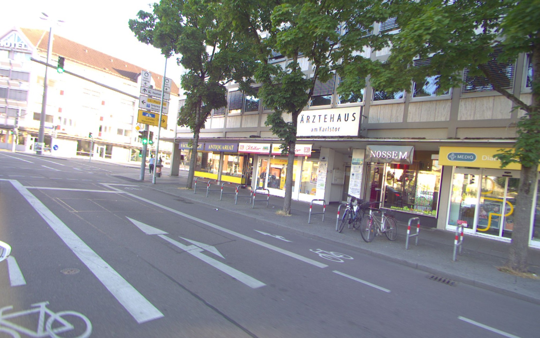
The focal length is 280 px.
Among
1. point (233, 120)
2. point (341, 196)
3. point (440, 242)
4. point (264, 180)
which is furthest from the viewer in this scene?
point (233, 120)

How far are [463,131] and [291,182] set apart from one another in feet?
22.6

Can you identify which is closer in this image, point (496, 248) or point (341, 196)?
point (496, 248)

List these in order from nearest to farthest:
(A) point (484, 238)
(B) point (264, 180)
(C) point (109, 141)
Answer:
(A) point (484, 238)
(B) point (264, 180)
(C) point (109, 141)

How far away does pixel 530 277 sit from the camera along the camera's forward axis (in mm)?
5869

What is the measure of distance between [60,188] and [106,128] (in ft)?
191

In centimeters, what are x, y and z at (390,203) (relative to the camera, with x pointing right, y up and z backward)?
(715, -153, -1660)

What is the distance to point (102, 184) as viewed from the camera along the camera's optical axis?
13.9 metres

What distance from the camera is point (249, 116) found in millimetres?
18789

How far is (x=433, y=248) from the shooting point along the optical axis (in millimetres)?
7810

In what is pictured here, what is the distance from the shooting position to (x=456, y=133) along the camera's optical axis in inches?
426

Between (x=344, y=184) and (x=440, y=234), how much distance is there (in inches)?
253

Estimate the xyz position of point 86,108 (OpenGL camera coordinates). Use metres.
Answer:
(-37.13, 13.25, -55.79)

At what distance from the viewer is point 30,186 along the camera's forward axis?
33.3 feet

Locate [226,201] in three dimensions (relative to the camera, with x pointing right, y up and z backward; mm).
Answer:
(-2035, -1096, -12654)

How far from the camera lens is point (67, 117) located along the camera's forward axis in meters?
50.2

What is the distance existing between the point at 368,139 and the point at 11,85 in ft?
194

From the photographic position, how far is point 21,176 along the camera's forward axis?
41.7 ft

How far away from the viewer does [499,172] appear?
9924mm

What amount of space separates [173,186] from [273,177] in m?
6.46

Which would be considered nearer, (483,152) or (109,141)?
(483,152)

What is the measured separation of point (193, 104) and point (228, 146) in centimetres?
327

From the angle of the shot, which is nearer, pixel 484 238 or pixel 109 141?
pixel 484 238
